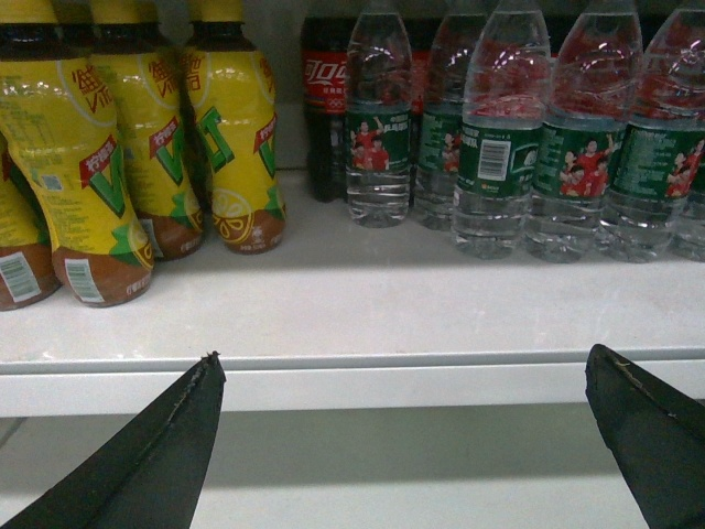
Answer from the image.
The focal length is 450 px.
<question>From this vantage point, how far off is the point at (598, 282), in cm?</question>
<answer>36.4 cm.</answer>
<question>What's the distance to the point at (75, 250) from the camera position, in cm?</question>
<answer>30.3 cm.</answer>
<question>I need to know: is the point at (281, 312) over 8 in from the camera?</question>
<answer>Yes.</answer>
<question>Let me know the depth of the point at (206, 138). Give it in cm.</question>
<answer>34.7 cm.</answer>
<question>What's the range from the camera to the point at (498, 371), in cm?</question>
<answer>28.7 cm.</answer>
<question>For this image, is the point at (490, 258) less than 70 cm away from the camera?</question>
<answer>Yes.</answer>
